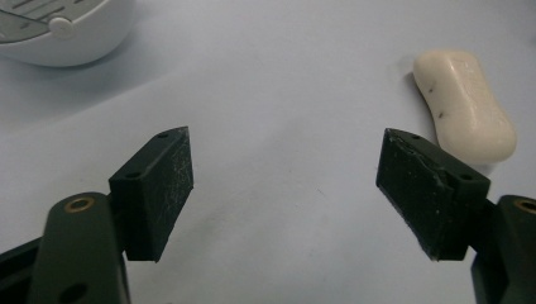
Need to know how long the soap bar is before moving on. In m, please. Digits only.
Answer:
0.092
What distance is the soap bar from the camera at, in m? Digits only.
Answer:
0.181
